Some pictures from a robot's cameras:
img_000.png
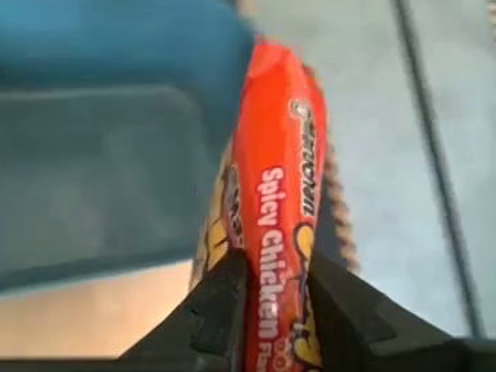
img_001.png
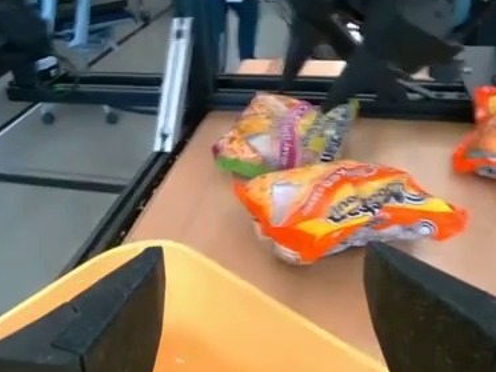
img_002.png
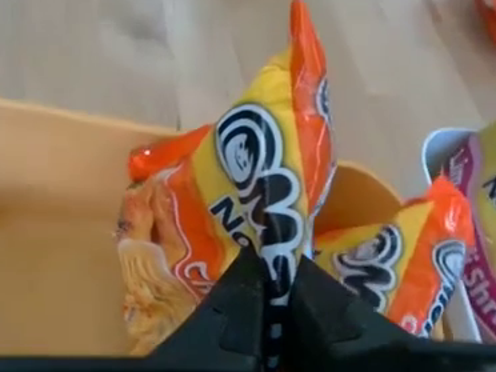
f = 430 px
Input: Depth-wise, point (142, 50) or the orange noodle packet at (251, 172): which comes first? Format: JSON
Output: {"value": "orange noodle packet at (251, 172)"}
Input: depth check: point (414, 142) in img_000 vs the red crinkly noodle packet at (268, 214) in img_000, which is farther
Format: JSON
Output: {"value": "point (414, 142) in img_000"}
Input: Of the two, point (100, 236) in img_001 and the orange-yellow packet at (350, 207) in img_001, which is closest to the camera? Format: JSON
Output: {"value": "orange-yellow packet at (350, 207) in img_001"}
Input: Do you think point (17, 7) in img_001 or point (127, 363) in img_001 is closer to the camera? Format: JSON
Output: {"value": "point (127, 363) in img_001"}
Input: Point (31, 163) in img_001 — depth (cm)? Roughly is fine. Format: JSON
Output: {"value_cm": 210}
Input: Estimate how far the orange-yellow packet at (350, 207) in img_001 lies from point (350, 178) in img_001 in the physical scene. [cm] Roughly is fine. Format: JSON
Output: {"value_cm": 3}
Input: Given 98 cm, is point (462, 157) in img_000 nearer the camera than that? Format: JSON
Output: {"value": false}
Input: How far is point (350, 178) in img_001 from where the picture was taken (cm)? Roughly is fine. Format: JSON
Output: {"value_cm": 30}
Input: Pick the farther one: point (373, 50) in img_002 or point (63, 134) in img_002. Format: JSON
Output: {"value": "point (373, 50) in img_002"}
